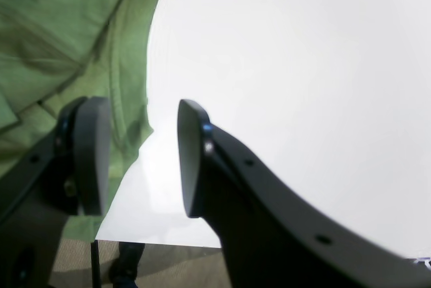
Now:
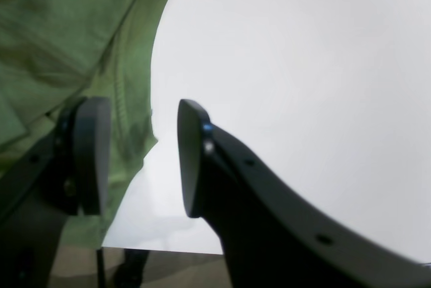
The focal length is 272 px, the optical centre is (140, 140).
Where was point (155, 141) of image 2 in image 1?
[151, 131]
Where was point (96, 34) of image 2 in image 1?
[89, 18]
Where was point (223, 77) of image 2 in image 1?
[222, 66]
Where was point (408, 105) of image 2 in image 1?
[410, 97]
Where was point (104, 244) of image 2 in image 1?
[98, 236]
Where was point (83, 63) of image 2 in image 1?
[77, 48]
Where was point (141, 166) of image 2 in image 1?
[137, 157]
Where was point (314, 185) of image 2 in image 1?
[314, 178]
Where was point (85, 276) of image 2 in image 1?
[80, 270]
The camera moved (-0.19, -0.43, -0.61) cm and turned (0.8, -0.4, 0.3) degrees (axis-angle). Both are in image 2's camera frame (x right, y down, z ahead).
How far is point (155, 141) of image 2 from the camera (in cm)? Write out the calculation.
Match in image 1: (151, 131)
Lens distortion: small
Without the rotation = (151, 131) rotated by (-0.8, 0.4, -0.3) degrees = (153, 135)
Shift in y = 135 - 141 = -6 px, too small to triangulate
Depth ≈ 20.8 cm
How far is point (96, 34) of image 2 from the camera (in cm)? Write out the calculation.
Match in image 1: (89, 18)
Lens distortion: small
Without the rotation = (89, 18) rotated by (-0.8, 0.4, -0.3) degrees = (91, 23)
Shift in y = 23 - 34 = -11 px
Pixels from centre = 23 - 140 = -117 px
Depth = (focal length × move down - pixels from centre × move ahead) / shift = (272 × (-0.43) - (-117) × (-0.61)) / (-11) = (-116.96 - 71.37) / (-11) = -188.33 / (-11) = 17.1 cm
